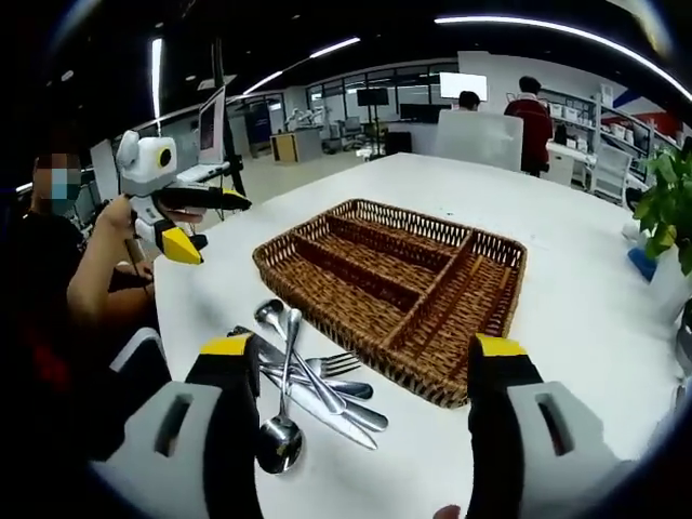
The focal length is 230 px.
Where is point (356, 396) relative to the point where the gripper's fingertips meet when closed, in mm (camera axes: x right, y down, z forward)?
(-12, 90, 56)

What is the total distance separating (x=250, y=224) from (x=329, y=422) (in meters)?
0.516

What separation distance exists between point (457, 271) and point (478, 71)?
16.798 feet

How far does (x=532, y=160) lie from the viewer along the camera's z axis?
148.6cm

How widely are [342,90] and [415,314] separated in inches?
249.05

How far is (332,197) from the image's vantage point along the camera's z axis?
654mm

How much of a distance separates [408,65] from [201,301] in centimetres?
583.1

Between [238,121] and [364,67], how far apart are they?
11.862ft

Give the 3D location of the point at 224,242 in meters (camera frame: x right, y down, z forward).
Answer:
(-0.316, -0.002, 0.483)

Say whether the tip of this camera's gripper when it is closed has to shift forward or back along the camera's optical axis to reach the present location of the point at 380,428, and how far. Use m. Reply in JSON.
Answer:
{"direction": "forward", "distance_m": 0.025}

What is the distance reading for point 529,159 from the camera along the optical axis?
1.500m

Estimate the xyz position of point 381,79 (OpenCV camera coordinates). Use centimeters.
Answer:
(58.0, -399.9, 455.0)

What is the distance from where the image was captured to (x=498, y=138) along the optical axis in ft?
2.789

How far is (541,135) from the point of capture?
1.335 metres

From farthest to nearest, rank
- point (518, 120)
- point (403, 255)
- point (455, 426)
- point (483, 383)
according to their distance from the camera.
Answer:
1. point (518, 120)
2. point (403, 255)
3. point (455, 426)
4. point (483, 383)

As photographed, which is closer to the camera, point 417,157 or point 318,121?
point 417,157

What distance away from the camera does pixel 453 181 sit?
2.311 ft

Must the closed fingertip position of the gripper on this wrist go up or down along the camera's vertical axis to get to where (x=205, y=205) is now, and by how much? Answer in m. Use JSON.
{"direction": "up", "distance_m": 0.108}

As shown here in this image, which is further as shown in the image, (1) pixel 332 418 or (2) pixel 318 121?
(2) pixel 318 121

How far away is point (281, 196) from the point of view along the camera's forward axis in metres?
0.712

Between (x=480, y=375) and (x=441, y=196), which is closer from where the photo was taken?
(x=480, y=375)

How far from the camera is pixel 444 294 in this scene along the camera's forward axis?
28.1 centimetres

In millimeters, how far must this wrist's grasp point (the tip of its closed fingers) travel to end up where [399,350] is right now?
113

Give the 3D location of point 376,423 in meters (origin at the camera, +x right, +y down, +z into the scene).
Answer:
(0.017, 0.160, 0.158)

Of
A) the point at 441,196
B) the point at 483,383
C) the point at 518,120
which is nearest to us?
the point at 483,383

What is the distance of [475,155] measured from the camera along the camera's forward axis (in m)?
0.955

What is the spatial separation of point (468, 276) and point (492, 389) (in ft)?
0.865
